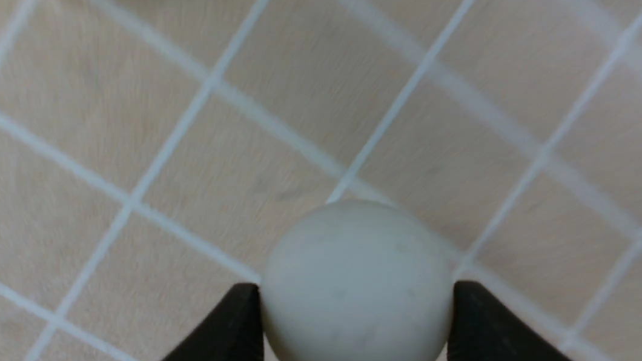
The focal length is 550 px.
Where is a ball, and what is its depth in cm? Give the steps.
Location: (357, 287)
Edge pixels: (261, 294), (452, 294)
Apparent size = 452 - 261 = 191 px
True size ~ 3.9 cm
Depth = focal length * true size / apparent size = 550 * 3.9 / 191 = 11.2 cm
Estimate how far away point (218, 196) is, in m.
0.151
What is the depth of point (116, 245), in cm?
14.9
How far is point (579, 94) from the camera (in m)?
0.162
